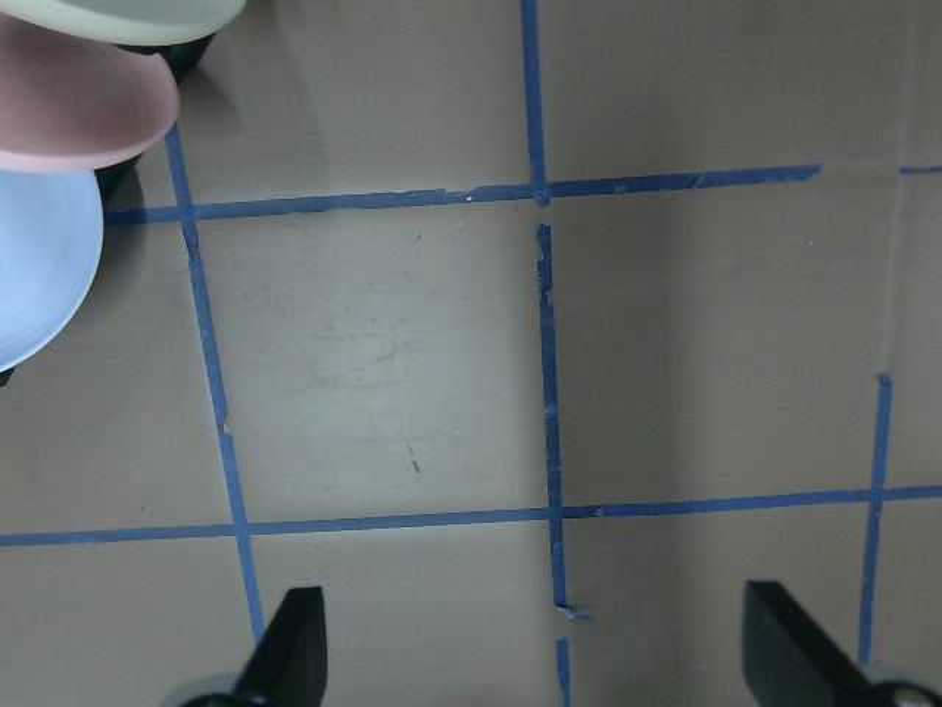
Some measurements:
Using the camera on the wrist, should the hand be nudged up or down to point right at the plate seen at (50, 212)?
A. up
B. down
A. up
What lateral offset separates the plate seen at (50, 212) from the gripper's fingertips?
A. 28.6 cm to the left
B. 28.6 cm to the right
A. 28.6 cm to the left
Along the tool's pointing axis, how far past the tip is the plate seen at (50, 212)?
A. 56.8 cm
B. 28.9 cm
B. 28.9 cm
